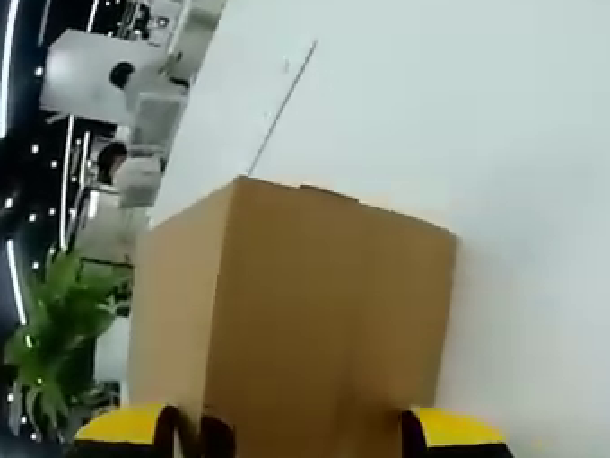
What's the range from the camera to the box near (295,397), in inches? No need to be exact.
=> 4
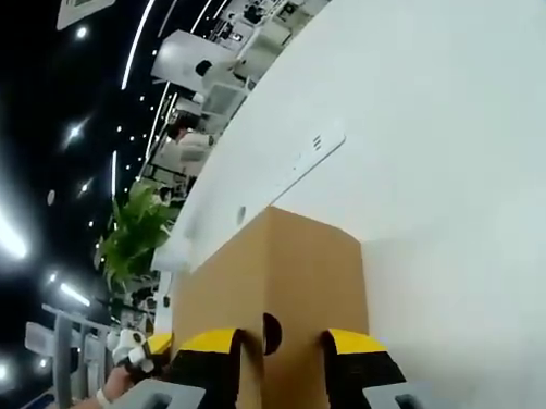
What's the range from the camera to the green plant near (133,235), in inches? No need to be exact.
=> 25
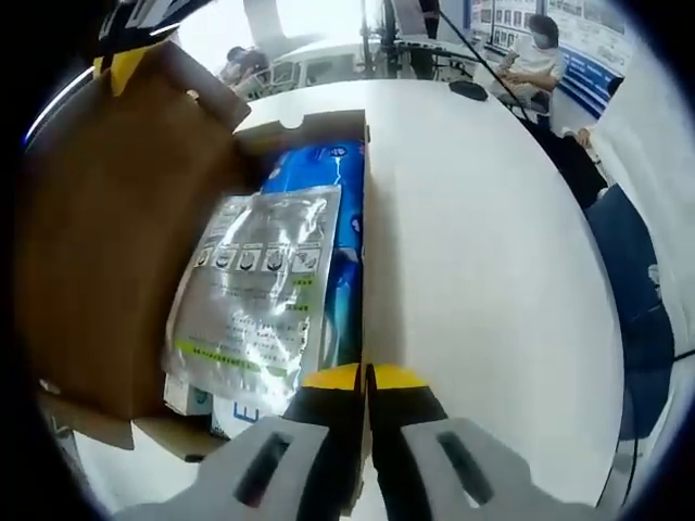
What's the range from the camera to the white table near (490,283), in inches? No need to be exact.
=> 7
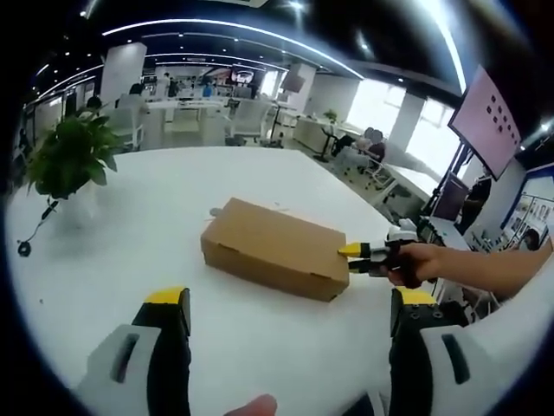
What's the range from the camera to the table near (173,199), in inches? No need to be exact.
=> 19
